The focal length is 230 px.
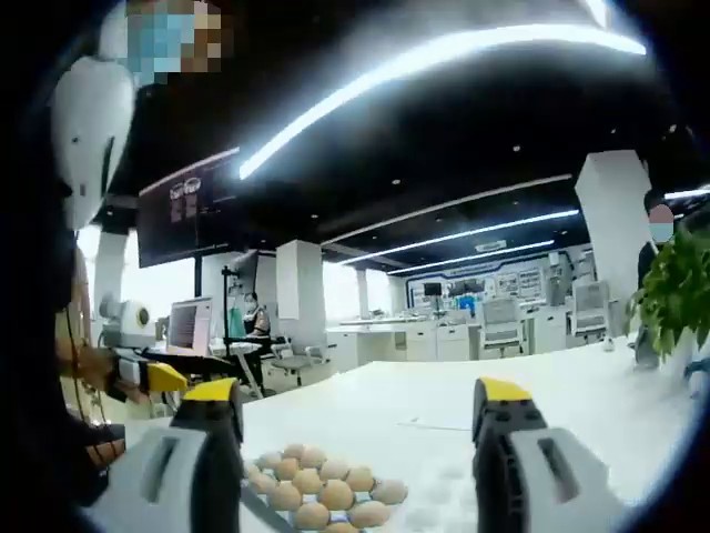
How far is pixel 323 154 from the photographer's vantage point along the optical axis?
2.493 metres

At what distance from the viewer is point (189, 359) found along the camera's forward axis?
239mm

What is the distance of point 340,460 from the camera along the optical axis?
278mm

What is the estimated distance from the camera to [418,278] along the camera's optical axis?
6.121m

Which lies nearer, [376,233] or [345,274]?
[376,233]

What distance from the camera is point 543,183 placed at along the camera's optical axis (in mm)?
2847

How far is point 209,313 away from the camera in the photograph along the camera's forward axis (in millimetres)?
634

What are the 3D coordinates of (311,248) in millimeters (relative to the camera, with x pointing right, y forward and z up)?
(-1010, 4910, 570)

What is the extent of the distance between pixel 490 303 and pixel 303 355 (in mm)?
2251

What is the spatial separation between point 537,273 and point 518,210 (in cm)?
268.6

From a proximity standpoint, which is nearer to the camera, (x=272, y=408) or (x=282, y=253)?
(x=272, y=408)

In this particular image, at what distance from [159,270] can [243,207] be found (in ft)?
6.939

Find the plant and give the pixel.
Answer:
[677, 287]

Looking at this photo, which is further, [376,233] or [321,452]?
[376,233]

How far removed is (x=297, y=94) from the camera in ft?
4.941

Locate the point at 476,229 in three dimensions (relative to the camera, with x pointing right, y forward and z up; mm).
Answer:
(2608, 4615, 1005)

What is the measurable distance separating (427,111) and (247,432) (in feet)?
8.744

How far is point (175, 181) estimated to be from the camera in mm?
624
